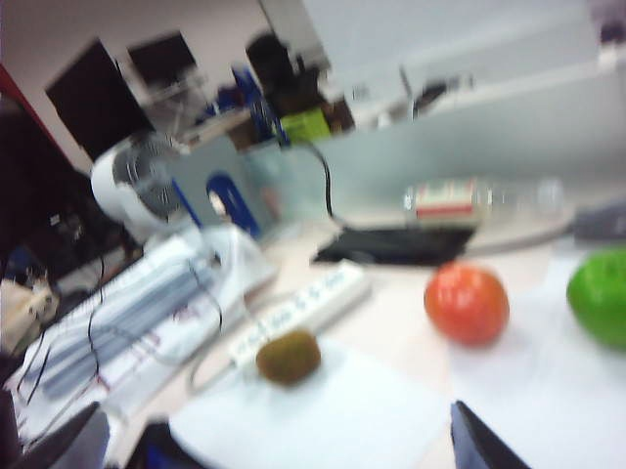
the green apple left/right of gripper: right
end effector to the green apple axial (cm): 20.4
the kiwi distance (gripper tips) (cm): 39.2
